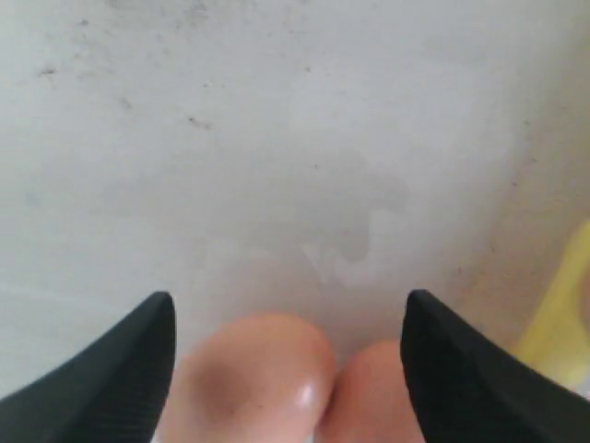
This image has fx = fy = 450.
1. What depth does the camera see the spot at pixel [452, 72] at?
A. 13.5 centimetres B. 6.5 centimetres
A.
2. Could you work out the distance between the spot at pixel [218, 69] and the spot at pixel [25, 106]?
A. 5.8 centimetres B. 9.5 centimetres C. 15.4 centimetres D. 25.1 centimetres
A.
3. Could you tell me how far apart the spot at pixel [359, 384] and the spot at pixel [22, 190] really are?
A. 11.9 centimetres B. 26.0 centimetres
A.
4. Measure the straight-line distance from the spot at pixel [247, 50] to the spot at pixel [452, 72].
A. 11.8 centimetres B. 6.0 centimetres
B.
5. the depth at the spot at pixel [25, 106]?
A. 26.4 centimetres B. 13.5 centimetres
B.
6. Range to the spot at pixel [22, 190]?
A. 14.4 centimetres B. 7.3 centimetres
A.
7. Estimate how far from the lens the spot at pixel [247, 50] is.
A. 13.1 centimetres B. 19.0 centimetres C. 27.6 centimetres
A.
